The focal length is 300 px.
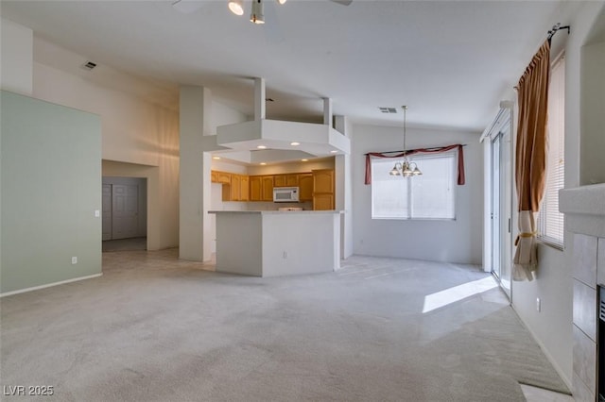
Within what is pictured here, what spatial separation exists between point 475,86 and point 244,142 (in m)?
3.98

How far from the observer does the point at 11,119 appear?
13.4ft

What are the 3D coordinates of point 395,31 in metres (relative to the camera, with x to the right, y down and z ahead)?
(0.99, -1.80, 3.14)

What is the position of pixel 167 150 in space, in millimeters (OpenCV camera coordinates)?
(-3831, -1438, 8414)

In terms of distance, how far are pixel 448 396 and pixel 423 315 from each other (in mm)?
1535

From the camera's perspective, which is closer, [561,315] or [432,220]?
[561,315]

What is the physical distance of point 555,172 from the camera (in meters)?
2.71

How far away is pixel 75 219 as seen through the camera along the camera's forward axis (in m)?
4.91

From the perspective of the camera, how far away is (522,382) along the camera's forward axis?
215cm

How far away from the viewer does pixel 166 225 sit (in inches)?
333

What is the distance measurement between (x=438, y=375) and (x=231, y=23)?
420 centimetres

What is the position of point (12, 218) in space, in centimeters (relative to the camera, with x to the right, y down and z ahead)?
(-406, 24, 414)

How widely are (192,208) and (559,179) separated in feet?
20.9

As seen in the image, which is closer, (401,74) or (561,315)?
(561,315)

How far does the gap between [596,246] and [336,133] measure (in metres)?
4.92

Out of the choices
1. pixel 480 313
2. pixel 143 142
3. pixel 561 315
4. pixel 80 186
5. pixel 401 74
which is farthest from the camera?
pixel 143 142

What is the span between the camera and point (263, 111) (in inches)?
215

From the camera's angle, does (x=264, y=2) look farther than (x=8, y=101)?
No

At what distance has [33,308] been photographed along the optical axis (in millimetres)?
3619

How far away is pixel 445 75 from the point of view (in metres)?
4.00

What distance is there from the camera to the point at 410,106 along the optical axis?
17.9ft

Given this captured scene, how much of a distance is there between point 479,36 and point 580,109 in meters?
1.42

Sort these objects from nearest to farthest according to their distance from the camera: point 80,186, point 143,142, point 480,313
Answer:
point 480,313 < point 80,186 < point 143,142
